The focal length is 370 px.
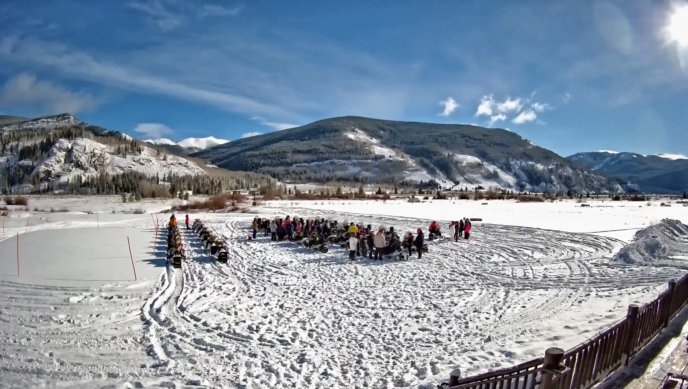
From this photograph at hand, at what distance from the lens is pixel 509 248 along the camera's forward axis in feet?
63.1

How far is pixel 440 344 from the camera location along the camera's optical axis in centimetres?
780

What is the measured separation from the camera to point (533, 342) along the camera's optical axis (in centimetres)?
750

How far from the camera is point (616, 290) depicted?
1093 centimetres

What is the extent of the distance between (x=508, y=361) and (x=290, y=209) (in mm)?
45495

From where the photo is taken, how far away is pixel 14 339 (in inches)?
311

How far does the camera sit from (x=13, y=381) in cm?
629

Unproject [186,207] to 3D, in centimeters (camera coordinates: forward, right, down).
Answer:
(5144, -2200, 181)

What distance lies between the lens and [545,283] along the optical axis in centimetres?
1232

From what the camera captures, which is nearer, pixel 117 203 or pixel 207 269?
pixel 207 269

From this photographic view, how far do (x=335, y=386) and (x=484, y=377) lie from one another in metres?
2.96

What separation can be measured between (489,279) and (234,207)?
134 ft

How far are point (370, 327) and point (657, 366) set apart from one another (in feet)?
17.2

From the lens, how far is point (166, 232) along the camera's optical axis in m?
26.4

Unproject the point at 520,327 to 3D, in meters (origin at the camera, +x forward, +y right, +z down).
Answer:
(8.47, 4.06, 3.06)

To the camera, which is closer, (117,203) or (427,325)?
(427,325)

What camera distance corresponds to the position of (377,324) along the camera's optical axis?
9.00m

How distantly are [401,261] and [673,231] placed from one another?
51.7ft

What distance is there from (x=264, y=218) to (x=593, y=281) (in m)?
31.2

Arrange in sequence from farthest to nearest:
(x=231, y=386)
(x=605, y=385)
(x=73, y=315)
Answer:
(x=73, y=315), (x=231, y=386), (x=605, y=385)

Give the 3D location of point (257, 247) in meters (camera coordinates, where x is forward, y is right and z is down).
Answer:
(19.95, -4.70, 2.88)

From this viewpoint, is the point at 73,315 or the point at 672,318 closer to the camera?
the point at 672,318

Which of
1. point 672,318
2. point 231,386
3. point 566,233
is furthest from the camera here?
point 566,233
